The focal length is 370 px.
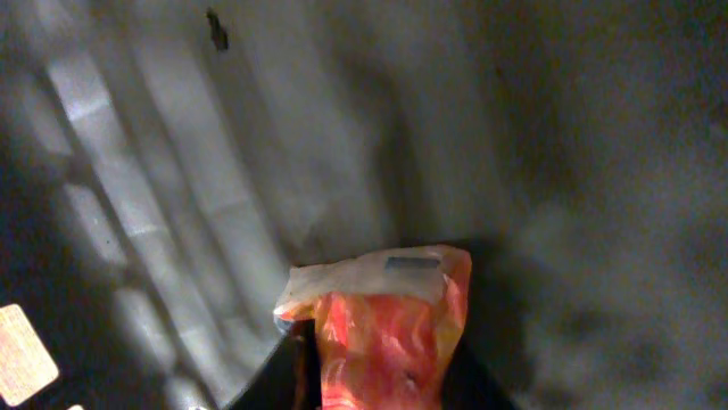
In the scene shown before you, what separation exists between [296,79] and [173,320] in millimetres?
87

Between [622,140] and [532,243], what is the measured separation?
0.029 m

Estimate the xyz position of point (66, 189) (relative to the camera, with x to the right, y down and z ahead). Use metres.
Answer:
(-0.093, -0.005, 0.113)

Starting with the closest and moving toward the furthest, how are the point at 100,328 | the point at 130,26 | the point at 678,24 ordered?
the point at 678,24, the point at 130,26, the point at 100,328

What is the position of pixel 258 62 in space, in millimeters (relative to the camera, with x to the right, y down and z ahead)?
(-26, -35, 90)

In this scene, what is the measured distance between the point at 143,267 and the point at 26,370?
4.1 centimetres

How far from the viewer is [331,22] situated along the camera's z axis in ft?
0.277

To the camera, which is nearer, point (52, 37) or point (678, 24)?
point (678, 24)

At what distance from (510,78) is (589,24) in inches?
0.70

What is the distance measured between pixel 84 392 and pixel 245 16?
0.405ft

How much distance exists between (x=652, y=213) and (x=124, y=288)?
148 millimetres

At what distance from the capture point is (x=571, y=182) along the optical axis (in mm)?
83

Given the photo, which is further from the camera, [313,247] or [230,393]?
[230,393]

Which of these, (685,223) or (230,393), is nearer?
(685,223)

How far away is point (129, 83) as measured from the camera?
3.90 inches

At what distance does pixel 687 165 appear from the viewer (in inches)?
3.06

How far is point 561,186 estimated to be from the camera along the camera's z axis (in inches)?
3.30

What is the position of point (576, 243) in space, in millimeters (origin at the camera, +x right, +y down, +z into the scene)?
(50, 9, 87)

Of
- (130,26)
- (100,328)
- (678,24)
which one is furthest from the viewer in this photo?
(100,328)

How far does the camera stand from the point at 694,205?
0.079 m

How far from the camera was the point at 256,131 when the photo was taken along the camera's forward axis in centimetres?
9.5

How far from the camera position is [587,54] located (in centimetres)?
7.6

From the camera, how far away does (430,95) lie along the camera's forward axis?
0.084 meters
